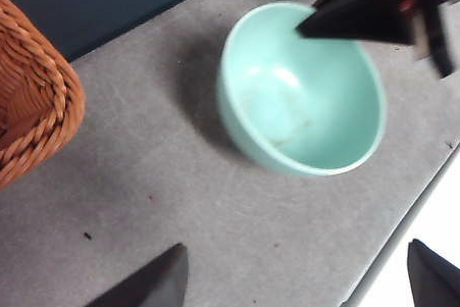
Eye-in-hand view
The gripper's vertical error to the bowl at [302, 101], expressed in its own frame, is 0.026 m down.
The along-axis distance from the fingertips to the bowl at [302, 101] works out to 0.250 m.
